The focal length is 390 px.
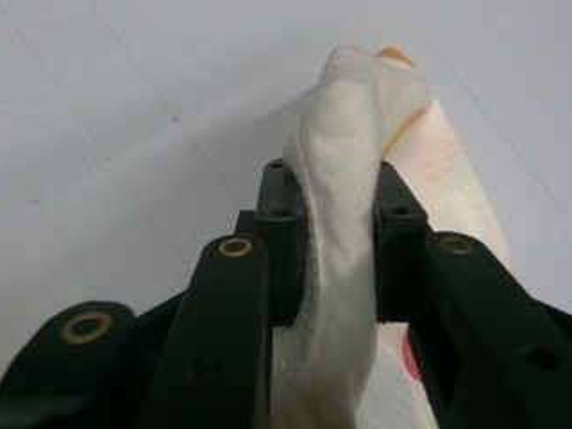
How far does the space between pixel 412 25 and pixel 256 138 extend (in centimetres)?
9.5

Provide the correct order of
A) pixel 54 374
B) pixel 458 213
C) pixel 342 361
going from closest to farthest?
pixel 54 374, pixel 342 361, pixel 458 213

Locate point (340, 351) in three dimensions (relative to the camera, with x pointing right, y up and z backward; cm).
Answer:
(1.1, -2.8, -7.8)

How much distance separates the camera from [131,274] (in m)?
0.145

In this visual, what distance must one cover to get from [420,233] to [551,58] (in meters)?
0.173

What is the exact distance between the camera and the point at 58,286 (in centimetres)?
14.1

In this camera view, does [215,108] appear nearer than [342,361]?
No

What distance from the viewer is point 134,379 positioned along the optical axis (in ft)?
0.204

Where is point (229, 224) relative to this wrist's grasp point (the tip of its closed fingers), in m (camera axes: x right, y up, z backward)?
(-0.032, -0.008, -0.046)

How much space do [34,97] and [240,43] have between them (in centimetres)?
8.4

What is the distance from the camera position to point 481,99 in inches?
7.05

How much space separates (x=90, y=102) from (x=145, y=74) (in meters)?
0.024

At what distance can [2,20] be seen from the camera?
0.518 ft

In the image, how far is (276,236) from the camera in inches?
3.27

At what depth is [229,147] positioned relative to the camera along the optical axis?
0.159m

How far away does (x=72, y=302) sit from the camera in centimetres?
14.1

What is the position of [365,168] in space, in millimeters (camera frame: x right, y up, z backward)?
(18, 10, -88)

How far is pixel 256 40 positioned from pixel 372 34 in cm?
5.4

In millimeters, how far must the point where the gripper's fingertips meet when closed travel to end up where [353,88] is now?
31

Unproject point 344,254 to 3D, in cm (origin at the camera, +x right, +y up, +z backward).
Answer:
(1.3, -0.9, -8.4)

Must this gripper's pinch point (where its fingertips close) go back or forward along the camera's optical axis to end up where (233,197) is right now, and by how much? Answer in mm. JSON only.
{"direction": "forward", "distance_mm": 48}

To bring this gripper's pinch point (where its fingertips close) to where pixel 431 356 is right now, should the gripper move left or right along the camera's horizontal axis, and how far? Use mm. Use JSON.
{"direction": "right", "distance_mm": 19}

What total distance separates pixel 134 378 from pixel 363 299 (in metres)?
0.045

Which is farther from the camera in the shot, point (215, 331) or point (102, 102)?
point (102, 102)

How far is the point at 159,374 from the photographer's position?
51 mm

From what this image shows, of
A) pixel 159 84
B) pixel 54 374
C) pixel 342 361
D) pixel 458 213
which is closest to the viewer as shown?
pixel 54 374

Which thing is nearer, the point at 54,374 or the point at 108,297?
the point at 54,374
